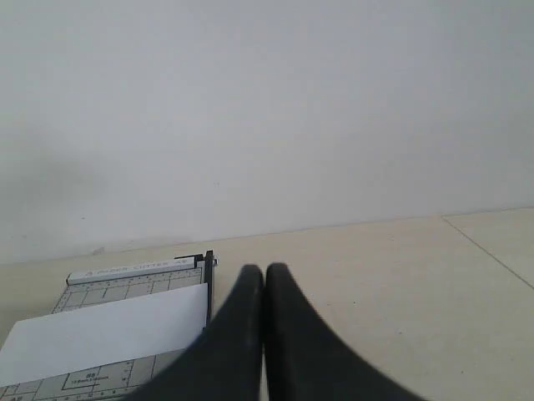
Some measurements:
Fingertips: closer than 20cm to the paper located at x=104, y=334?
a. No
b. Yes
a.
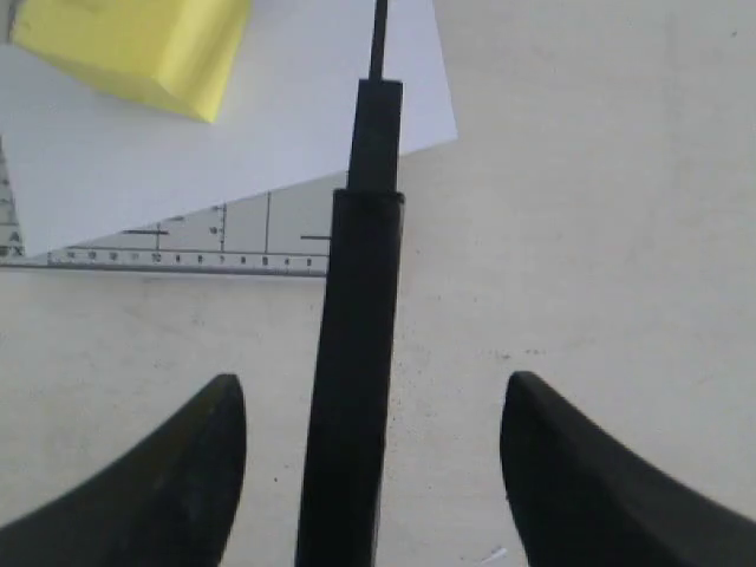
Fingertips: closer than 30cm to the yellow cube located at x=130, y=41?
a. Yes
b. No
a.
